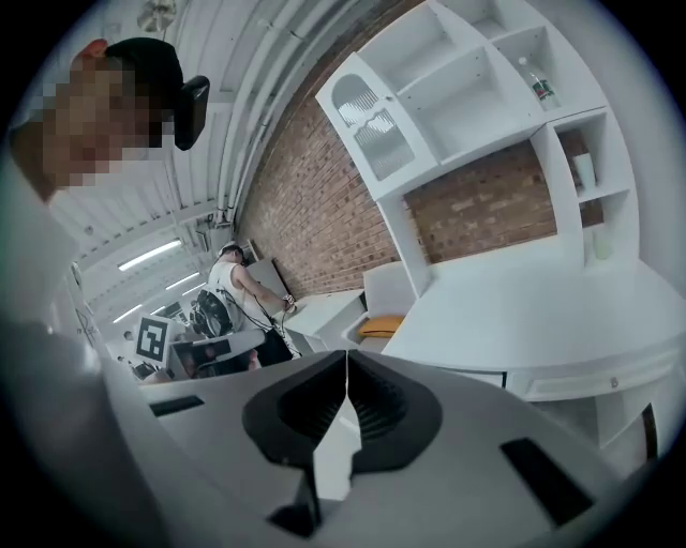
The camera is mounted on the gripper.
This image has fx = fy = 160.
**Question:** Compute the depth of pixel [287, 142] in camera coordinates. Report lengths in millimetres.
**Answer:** The depth is 1238 mm.

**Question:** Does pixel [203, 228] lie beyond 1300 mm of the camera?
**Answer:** yes

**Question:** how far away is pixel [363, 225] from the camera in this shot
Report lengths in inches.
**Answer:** 45.0 in from the camera.

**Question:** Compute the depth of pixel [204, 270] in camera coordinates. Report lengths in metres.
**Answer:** About 4.245 m from the camera.

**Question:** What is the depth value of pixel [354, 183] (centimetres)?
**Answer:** 104.1 cm or so.

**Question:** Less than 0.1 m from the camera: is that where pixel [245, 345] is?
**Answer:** no

